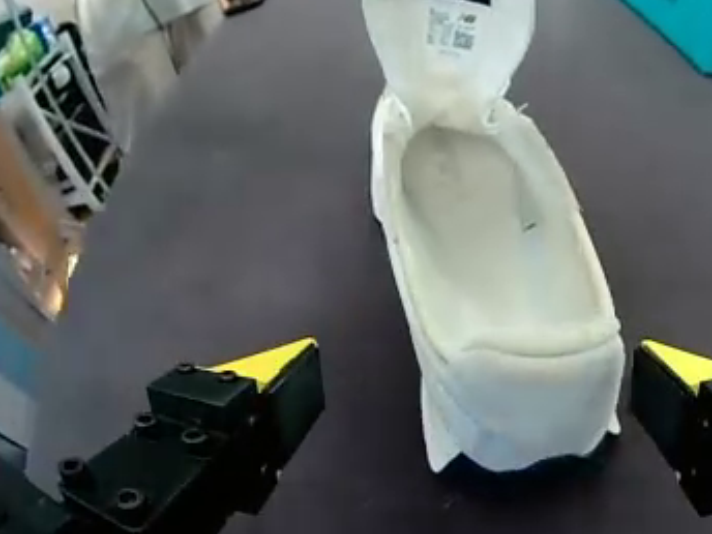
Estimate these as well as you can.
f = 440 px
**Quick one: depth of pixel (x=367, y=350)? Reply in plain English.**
The camera sees pixel (x=367, y=350) at a depth of 0.247 meters.

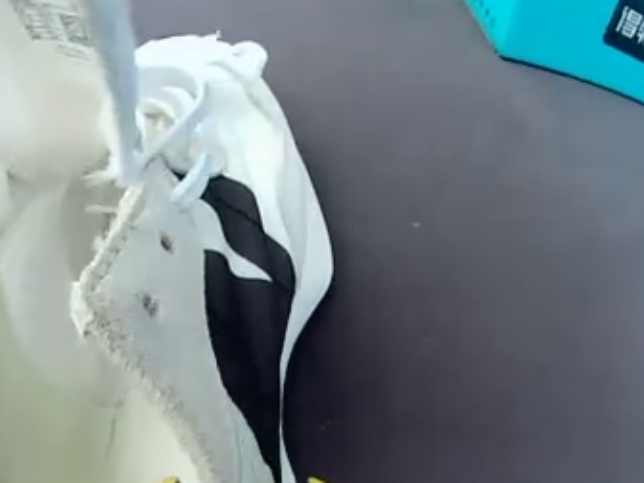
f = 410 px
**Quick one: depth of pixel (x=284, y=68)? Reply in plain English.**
The camera sees pixel (x=284, y=68) at a depth of 0.239 meters.

